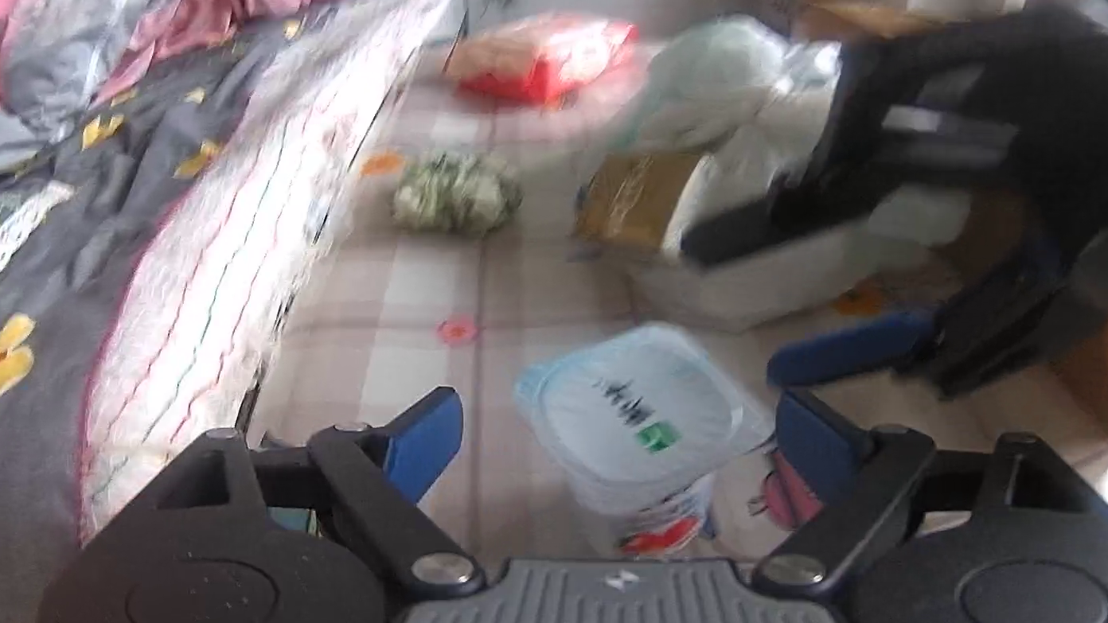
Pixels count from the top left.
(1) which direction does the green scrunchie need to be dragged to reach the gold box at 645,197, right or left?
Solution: right
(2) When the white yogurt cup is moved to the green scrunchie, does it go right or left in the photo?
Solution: left
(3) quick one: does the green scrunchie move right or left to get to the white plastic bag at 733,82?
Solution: right
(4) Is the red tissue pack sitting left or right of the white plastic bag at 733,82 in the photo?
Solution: left
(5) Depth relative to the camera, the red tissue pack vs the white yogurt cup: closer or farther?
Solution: farther
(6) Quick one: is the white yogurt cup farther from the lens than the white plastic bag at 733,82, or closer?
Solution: closer
